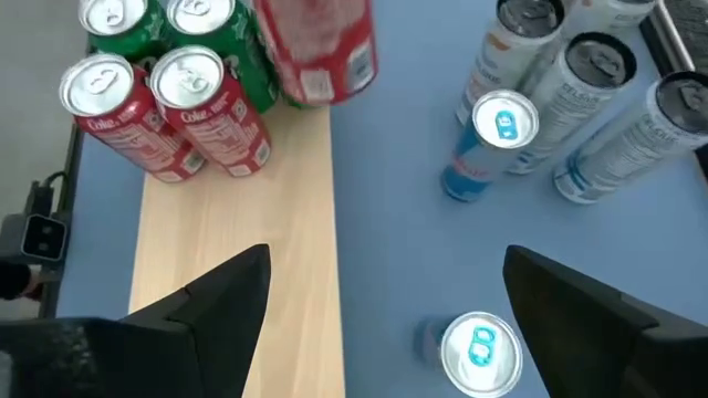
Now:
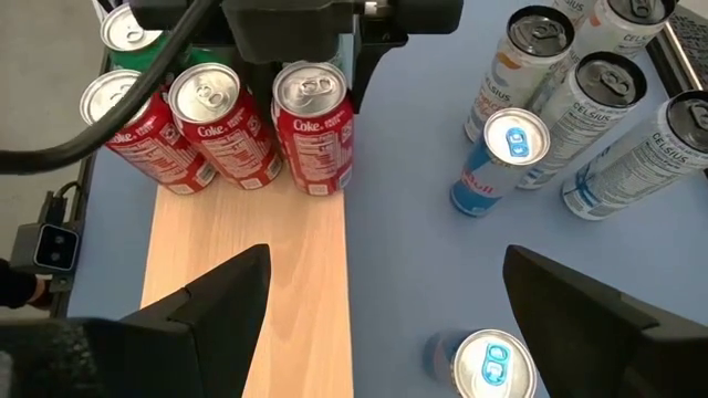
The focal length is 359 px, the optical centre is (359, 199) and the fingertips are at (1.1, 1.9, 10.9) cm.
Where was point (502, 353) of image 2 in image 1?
[489, 335]
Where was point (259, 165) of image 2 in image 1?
[246, 151]
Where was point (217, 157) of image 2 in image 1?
[203, 143]
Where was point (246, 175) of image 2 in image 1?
[233, 161]
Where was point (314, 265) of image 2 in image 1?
[304, 254]
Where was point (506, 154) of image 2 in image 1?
[494, 137]
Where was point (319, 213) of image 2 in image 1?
[308, 201]
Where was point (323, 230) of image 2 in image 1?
[313, 218]
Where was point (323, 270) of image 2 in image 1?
[313, 258]
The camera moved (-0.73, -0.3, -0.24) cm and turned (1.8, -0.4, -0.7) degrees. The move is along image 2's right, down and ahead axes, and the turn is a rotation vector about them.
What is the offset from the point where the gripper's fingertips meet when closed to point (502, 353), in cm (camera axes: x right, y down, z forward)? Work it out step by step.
Same point in image 1: (489, 335)
Lens distortion: small
Without the rotation = (489, 335) rotated by (-1.8, 0.4, 0.7) degrees = (492, 350)
Parallax in x = 492 - 502 = -10 px
Pixels from centre = 492 - 359 = 133 px
Depth = (focal length * move right - pixels from centre * move ahead) / parallax = (359 * (-0.73) - 133 * (-0.24)) / (-10) = (-262.07 - (-31.92)) / (-10) = -230.15 / (-10) = 23.0 cm
Right of the camera: about 9.3 cm
Down from the camera: about 10.0 cm
From the fingertips = (right, down, depth) - fingertips = (9.3, 10.0, 23.0) - (1.1, 1.9, 10.9) = (8.2, 8.1, 12.1) cm
Would the fingertips close on that exact spot? no
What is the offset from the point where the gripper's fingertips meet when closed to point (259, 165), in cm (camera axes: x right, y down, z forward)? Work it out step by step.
Same point in image 1: (246, 151)
Lens distortion: small
Without the rotation = (246, 151) rotated by (-1.8, 0.4, 0.7) degrees = (250, 161)
Parallax in x = 250 - 259 = -9 px, too small to triangulate
Depth: about 32.7 cm
Right of the camera = (x - centre x) * depth / focal length = (259 - 359) * 32.7 / 359 = -9.1 cm
Down from the camera = (y - centre y) * depth / focal length = (165 - 199) * 32.7 / 359 = -3.1 cm
From the fingertips = (right, down, depth) - fingertips = (-9.1, -3.1, 32.7) - (1.1, 1.9, 10.9) = (-10.2, -5.0, 21.8) cm
Would the fingertips close on that exact spot? no
